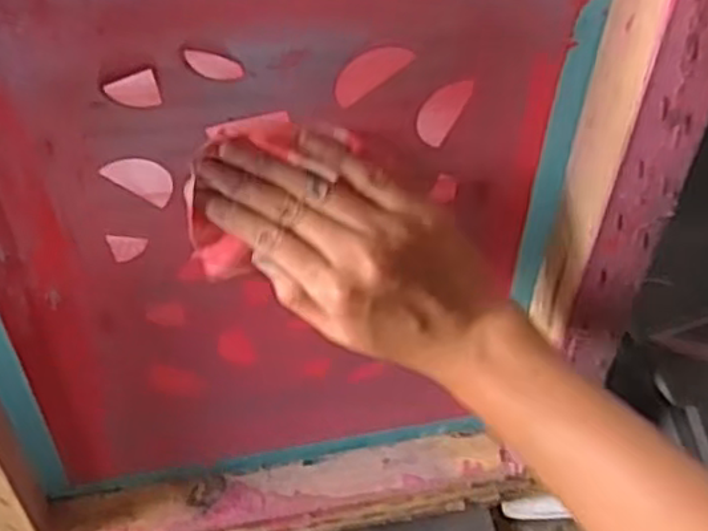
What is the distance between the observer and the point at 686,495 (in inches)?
12.69

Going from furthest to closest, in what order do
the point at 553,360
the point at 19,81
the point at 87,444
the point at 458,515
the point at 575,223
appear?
the point at 458,515
the point at 87,444
the point at 575,223
the point at 553,360
the point at 19,81

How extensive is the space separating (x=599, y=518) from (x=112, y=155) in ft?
0.80

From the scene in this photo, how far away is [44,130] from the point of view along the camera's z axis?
0.33 metres

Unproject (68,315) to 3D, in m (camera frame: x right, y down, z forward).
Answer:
(-0.148, 0.025, 0.416)

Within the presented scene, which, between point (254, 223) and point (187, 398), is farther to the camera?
point (187, 398)

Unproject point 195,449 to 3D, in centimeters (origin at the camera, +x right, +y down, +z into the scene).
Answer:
(-10.5, 11.8, 54.7)

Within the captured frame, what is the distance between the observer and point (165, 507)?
54.6 centimetres

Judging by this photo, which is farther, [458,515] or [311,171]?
[458,515]

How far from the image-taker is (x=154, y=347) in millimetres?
456

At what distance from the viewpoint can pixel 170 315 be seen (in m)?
0.44

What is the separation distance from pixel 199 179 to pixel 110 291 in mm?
87

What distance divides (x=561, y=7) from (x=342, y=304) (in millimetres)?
158

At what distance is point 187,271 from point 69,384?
0.11 m

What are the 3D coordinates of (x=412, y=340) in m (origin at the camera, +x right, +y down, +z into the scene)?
(0.024, 0.033, 0.391)

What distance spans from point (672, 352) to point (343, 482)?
22.3 centimetres

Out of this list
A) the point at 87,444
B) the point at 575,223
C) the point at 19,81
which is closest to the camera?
the point at 19,81

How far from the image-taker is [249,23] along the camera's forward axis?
31.8 centimetres

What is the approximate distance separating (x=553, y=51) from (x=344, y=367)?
0.757ft

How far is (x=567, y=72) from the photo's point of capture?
1.258ft

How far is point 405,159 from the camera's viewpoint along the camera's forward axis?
15.38 inches

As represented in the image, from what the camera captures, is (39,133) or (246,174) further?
(246,174)

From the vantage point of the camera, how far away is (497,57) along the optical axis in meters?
0.36
